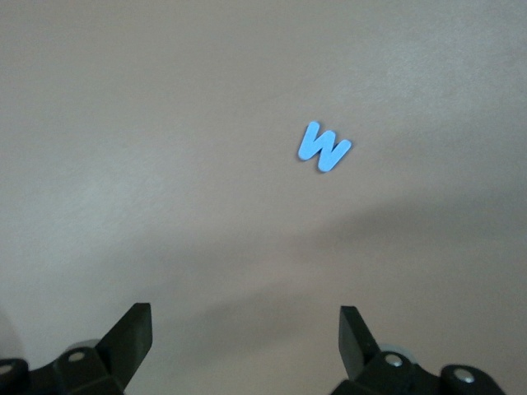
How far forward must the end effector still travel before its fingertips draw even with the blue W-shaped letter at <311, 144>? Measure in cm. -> 10.6 cm along the approach axis.
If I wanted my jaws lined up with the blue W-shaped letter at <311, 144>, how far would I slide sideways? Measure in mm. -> 47 mm to the right, approximately.
